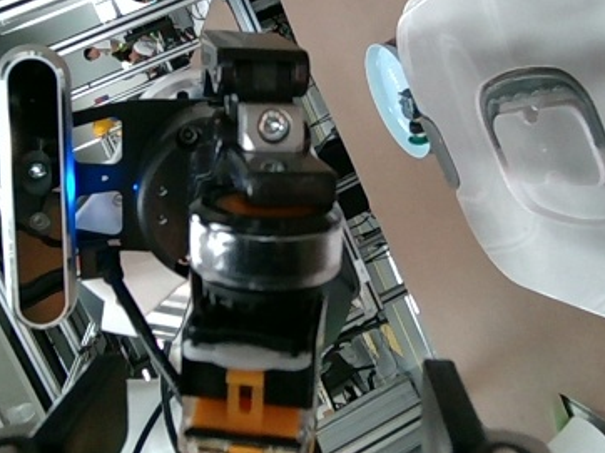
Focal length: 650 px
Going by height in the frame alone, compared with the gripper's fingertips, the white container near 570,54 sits higher.
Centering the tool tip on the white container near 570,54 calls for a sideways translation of 13.4 centimeters to the right.
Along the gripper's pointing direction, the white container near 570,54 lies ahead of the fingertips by 16.0 centimeters.
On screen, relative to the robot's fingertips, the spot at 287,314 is higher.
